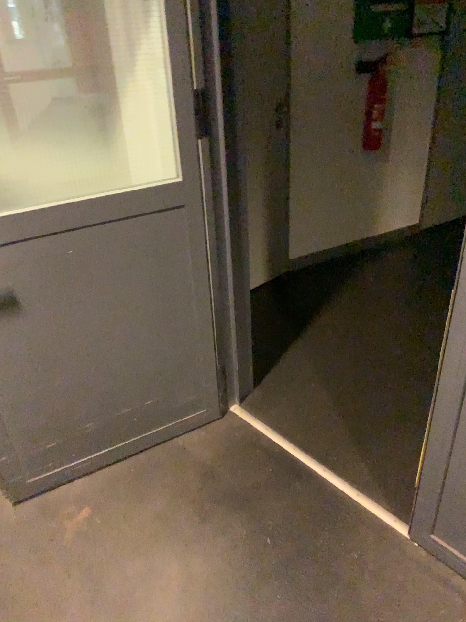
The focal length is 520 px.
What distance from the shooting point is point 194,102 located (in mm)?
1618

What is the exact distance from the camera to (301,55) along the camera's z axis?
274 cm

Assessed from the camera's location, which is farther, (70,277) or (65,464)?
(65,464)

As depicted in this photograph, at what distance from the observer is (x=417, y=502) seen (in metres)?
1.54

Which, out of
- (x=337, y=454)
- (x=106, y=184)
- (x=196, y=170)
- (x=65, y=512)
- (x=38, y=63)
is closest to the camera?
(x=38, y=63)

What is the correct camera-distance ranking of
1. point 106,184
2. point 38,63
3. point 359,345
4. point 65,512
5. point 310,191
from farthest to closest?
point 310,191, point 359,345, point 65,512, point 106,184, point 38,63

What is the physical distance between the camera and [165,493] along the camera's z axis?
1863 millimetres

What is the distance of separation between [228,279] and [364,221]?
6.09 feet

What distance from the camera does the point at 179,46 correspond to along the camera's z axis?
1.49 meters

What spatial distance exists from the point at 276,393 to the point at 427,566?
92 cm

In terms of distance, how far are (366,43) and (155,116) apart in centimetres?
189

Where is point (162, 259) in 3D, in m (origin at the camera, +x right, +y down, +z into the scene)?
(-0.23, -0.15, 1.73)

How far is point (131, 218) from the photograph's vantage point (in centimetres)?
161

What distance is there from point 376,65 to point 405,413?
205 centimetres

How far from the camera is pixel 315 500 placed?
180 cm

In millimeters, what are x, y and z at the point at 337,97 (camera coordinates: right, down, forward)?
(608, -1193, 2980)

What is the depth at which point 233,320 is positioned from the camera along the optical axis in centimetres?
209

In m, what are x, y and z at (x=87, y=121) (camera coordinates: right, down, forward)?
(-0.40, -0.51, 1.43)

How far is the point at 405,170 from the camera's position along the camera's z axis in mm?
3500

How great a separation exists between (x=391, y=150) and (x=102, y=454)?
8.52 ft

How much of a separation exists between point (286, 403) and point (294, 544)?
2.23ft

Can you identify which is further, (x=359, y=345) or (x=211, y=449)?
(x=359, y=345)

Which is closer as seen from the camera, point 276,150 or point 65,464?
point 65,464
